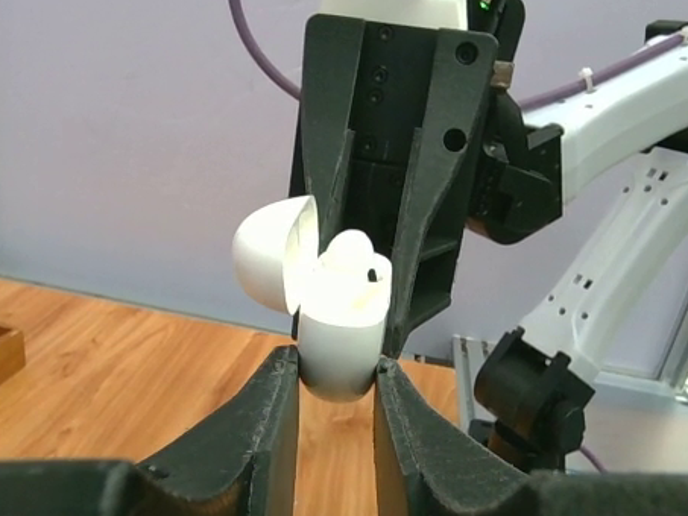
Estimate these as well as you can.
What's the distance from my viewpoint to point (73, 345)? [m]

~0.673 m

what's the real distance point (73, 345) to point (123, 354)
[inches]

~2.4 in

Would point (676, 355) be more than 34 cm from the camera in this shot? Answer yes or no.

yes

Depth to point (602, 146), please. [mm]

~390 mm

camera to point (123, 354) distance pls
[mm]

~671 mm

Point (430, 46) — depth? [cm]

~22.2 cm

